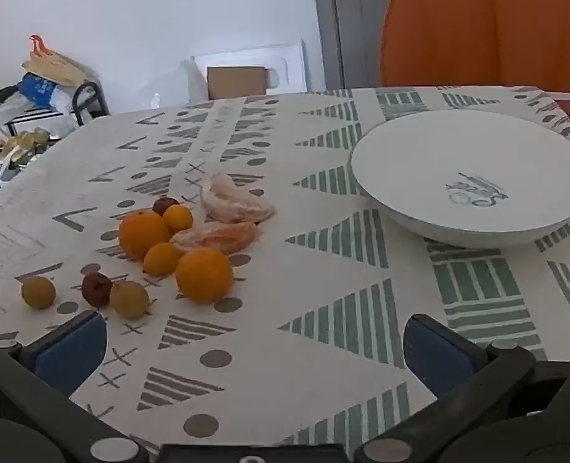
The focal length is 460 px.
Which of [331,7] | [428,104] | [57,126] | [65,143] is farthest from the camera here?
[57,126]

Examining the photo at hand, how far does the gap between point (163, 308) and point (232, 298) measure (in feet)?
0.163

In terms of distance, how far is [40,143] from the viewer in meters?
1.797

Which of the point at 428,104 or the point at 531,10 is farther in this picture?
the point at 531,10

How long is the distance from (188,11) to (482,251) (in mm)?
1716

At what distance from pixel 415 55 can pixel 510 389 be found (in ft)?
2.542

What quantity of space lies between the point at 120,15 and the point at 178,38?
0.912 feet

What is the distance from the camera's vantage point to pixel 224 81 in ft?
5.893

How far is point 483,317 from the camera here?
268 millimetres

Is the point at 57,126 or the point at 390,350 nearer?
the point at 390,350

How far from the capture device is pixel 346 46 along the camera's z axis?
1.694 metres

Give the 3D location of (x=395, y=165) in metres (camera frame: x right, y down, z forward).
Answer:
(0.097, -0.057, 0.397)

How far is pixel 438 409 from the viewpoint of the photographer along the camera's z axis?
0.227 ft

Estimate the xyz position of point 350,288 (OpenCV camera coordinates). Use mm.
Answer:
(43, 38, 306)

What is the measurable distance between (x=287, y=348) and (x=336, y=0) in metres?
1.632

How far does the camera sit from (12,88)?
6.018ft

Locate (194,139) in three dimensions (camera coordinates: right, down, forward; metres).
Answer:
(-0.109, -0.111, 0.548)

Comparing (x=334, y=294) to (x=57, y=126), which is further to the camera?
(x=57, y=126)

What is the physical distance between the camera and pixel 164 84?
1.706 metres

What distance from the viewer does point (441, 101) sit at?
1.783 feet

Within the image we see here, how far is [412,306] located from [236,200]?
174mm

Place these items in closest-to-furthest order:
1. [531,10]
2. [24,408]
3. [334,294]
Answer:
1. [24,408]
2. [334,294]
3. [531,10]

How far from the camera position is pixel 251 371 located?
10.24 inches
